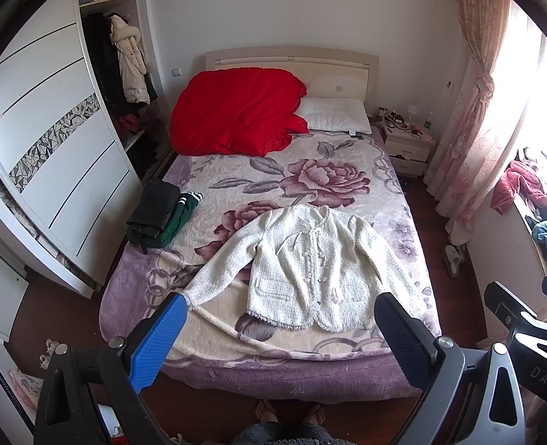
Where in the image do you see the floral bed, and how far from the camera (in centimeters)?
(315, 160), 121.1 centimeters

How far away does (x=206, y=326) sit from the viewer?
65.9 cm

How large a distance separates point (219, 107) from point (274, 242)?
88.9 centimetres

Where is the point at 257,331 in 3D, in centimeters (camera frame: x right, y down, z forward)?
(-5.2, 33.5, 65.1)

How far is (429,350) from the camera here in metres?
0.061

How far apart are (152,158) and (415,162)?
227.8cm

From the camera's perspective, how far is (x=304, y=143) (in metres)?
1.301

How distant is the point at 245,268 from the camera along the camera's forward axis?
797 mm

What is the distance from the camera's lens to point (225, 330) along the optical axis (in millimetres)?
641

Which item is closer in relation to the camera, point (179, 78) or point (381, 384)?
point (381, 384)

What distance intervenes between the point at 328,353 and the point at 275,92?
4.409 feet

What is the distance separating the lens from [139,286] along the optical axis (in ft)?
2.537

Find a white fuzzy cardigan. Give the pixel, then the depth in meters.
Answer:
(307, 268), 0.779 meters

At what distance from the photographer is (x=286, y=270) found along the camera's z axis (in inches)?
30.72

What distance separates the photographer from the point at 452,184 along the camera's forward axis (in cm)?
123.2

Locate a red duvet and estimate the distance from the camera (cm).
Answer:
(237, 110), 119.0 cm

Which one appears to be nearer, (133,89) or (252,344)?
(252,344)

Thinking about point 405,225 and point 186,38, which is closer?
point 405,225

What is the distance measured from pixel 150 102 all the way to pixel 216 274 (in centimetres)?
154.5

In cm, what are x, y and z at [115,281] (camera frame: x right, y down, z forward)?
(-67.6, 24.9, 78.3)
